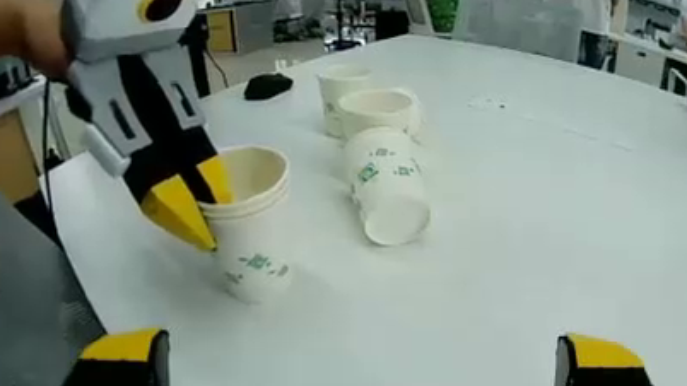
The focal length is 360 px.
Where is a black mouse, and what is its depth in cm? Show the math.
Pixel: (264, 86)
Edges: (246, 87), (291, 87)
Span in the image = 291 - 246 = 45 px
Actual span ~ 8.5 cm
Depth = focal length * actual span / span in the image = 360 * 8.5 / 45 = 68.0 cm
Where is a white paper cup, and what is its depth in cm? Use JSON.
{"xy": [252, 231], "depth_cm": 20.3}
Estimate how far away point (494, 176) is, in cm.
38.5
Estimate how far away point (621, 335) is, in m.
0.185
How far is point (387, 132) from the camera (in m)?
0.318
